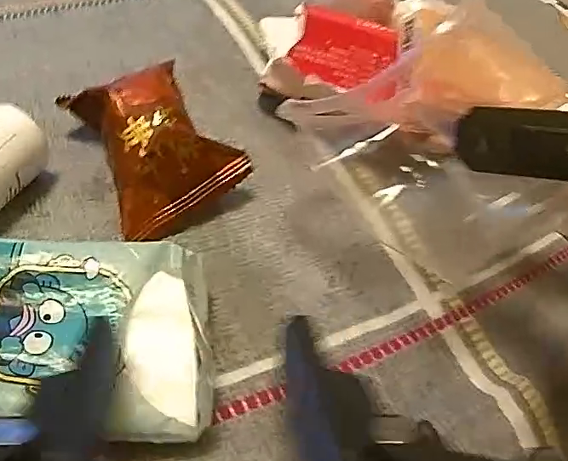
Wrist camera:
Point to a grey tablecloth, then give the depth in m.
34,11, 0.253 metres
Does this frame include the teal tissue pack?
Yep
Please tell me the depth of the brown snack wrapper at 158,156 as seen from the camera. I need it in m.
0.167
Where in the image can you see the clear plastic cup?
Not in this picture
